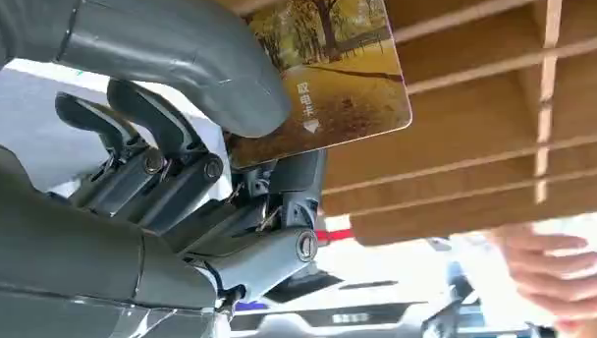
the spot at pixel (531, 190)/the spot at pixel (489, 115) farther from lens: spot at pixel (531, 190)
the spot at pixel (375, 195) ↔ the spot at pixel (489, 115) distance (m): 0.072
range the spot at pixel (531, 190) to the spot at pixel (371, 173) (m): 0.089
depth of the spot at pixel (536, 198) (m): 0.232
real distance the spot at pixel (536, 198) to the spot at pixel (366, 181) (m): 0.093
